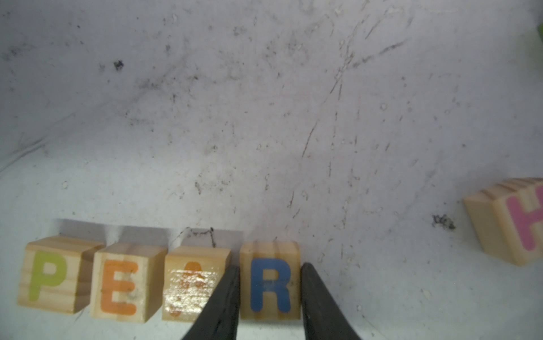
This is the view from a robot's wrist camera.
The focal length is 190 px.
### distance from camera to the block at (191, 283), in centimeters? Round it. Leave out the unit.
9

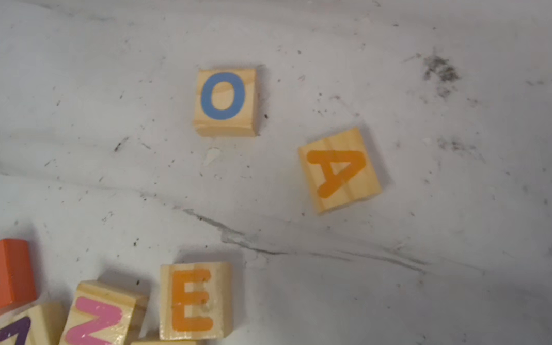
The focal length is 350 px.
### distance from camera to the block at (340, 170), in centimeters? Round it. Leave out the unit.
16

